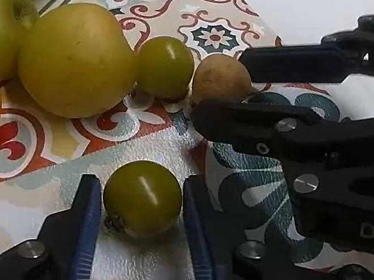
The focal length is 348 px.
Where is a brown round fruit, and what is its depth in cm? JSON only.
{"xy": [220, 81], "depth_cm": 14.8}
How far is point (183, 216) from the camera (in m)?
0.119
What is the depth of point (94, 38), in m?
0.133
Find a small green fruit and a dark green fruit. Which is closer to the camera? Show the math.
Small green fruit: at (163, 66), depth ≈ 15.7 cm
Dark green fruit: at (142, 204), depth ≈ 11.2 cm
Comparison: 11.2 < 15.7
Answer: dark green fruit
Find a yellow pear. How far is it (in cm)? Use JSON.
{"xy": [74, 61], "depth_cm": 13.1}
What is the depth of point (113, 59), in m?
0.137
